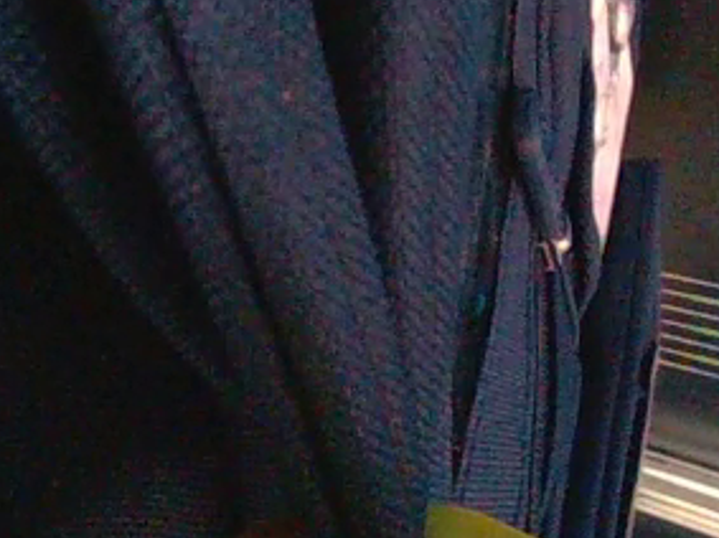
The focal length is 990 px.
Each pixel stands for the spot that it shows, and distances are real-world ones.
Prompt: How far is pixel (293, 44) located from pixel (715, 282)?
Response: around 60.0 cm

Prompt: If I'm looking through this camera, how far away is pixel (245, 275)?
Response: around 6.9 cm

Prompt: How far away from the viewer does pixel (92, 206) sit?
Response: around 7.3 cm

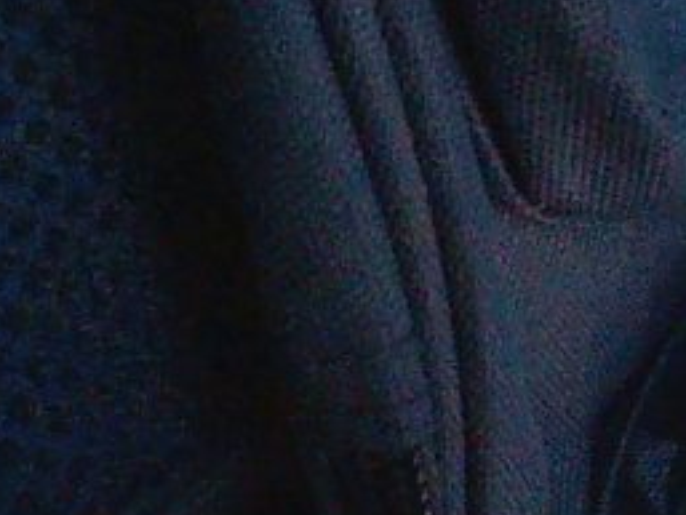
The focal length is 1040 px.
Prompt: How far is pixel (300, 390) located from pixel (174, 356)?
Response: around 1.1 cm

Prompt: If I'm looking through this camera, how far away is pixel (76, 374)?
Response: around 8.3 cm

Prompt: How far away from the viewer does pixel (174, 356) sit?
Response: around 8.8 cm

